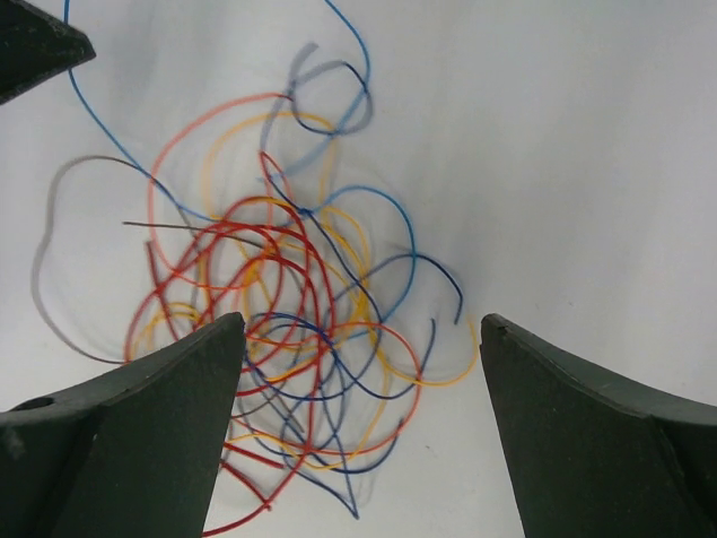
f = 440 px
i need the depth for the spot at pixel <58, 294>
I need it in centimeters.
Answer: 35.5 cm or so.
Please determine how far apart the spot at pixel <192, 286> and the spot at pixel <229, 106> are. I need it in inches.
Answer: About 5.2 in apart.
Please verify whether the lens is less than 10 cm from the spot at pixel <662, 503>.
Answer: Yep
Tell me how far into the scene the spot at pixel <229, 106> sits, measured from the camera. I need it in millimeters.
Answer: I'd say 314 mm.
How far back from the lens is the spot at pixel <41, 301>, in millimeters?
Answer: About 360 mm from the camera.
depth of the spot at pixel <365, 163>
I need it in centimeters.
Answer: Close to 29.0 cm.
